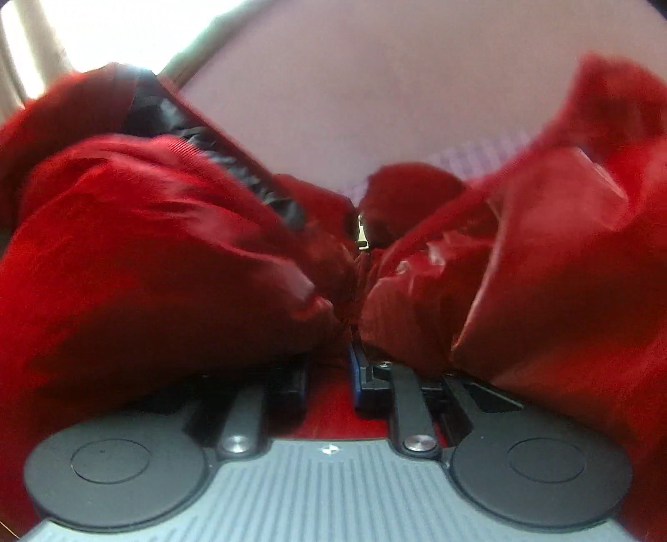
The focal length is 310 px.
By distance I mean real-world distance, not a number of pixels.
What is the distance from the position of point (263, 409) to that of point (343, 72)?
419 mm

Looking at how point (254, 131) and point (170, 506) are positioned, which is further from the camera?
point (254, 131)

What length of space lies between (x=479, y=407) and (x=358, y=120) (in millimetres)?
409

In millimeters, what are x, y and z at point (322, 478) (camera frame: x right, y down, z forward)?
(-1, 36, 48)

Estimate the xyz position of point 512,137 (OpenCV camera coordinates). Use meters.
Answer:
(0.225, -0.171, 0.298)

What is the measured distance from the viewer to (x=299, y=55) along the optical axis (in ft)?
1.155

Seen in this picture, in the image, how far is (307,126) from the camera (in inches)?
16.98

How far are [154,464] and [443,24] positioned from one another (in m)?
0.427

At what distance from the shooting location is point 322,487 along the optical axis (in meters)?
0.045

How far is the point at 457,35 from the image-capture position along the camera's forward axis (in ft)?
0.830

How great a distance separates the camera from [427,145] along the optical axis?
37.2 centimetres

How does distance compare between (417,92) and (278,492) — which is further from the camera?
(417,92)

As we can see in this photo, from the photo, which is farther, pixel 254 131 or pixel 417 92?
pixel 254 131

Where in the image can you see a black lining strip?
[237, 169]

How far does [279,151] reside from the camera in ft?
1.586

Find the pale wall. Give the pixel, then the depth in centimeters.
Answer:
(354, 84), 35.6 centimeters

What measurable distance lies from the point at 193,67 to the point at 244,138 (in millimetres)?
176

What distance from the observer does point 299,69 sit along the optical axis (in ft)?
1.205

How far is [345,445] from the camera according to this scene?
0.057 metres
